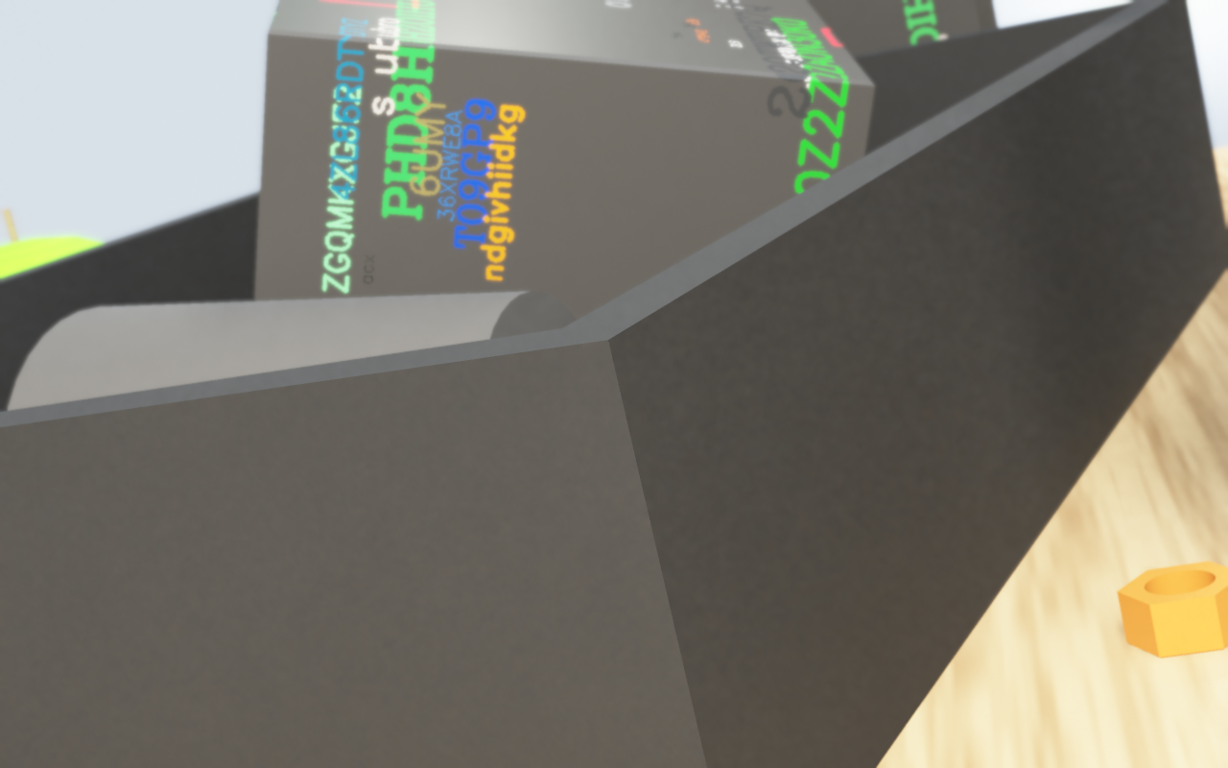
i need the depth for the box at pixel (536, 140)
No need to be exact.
roughly 43cm
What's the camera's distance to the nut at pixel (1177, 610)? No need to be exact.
roughly 31cm
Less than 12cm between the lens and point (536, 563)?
no
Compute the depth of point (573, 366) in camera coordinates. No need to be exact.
roughly 24cm
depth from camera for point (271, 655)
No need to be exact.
roughly 27cm
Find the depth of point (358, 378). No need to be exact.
roughly 25cm
